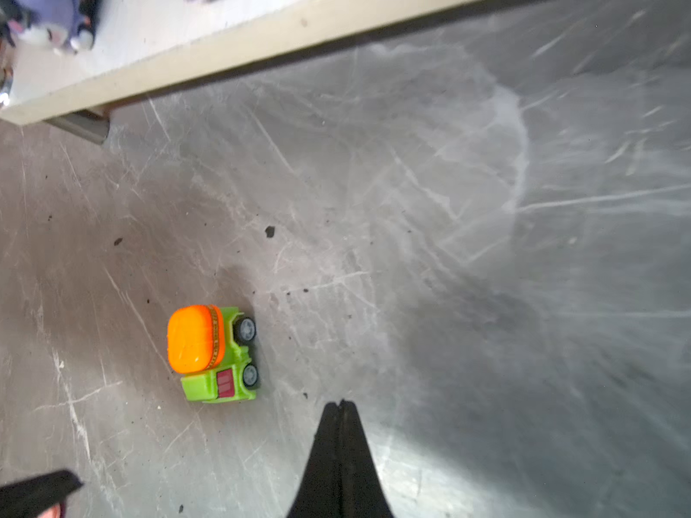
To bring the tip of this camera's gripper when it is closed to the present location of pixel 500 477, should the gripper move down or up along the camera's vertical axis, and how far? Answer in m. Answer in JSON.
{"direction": "down", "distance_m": 0.027}

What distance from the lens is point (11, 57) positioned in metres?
0.214

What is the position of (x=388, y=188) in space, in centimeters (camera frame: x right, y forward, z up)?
(2.1, 14.2, 3.2)

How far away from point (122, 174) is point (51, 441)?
21.8 centimetres

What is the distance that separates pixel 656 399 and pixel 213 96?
27.1 centimetres

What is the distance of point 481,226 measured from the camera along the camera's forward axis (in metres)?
0.123

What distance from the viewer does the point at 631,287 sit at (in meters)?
0.101

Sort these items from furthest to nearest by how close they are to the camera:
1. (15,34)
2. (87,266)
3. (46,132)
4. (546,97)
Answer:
(46,132), (87,266), (15,34), (546,97)

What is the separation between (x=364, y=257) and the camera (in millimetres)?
143

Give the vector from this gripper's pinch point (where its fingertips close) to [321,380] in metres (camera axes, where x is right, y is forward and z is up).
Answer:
(-0.009, 0.049, -0.008)

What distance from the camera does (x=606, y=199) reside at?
0.349ft

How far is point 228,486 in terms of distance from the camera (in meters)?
0.160

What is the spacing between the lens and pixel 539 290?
112mm

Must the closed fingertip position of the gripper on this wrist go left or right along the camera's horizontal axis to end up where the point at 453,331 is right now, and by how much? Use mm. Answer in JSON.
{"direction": "right", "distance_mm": 48}

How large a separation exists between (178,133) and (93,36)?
6.9cm

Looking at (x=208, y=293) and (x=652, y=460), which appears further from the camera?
(x=208, y=293)

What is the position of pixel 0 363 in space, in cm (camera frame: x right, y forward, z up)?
(-36.6, 30.2, -10.4)

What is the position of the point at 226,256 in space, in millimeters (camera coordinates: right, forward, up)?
(-75, 181, 2)

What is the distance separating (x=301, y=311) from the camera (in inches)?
6.07

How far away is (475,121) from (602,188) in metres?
0.053

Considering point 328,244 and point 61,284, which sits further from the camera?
point 61,284

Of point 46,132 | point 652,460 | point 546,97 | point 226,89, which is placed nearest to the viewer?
point 652,460

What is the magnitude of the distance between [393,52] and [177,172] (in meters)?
0.168

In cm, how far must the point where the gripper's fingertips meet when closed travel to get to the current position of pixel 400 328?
4.9

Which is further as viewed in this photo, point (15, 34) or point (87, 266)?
point (87, 266)

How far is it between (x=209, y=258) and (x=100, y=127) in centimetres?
19.3

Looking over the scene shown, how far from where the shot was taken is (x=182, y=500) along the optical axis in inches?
6.81
